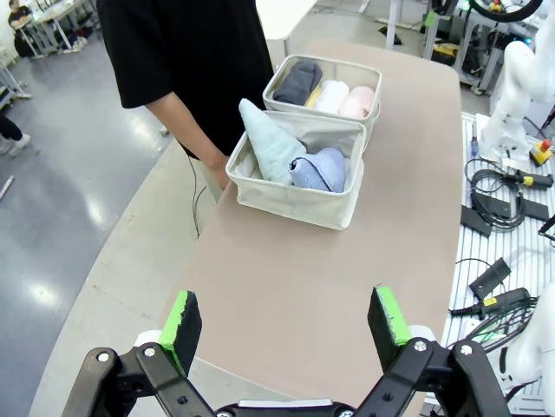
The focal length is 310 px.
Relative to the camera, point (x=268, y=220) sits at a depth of 73.8 centimetres.
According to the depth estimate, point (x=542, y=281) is 70.2 centimetres from the camera.
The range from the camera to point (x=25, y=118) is 270.6 centimetres.
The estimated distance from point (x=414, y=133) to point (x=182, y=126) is 63.7 centimetres.
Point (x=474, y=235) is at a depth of 80.8 centimetres.
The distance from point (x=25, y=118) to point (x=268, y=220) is 369.3 centimetres.
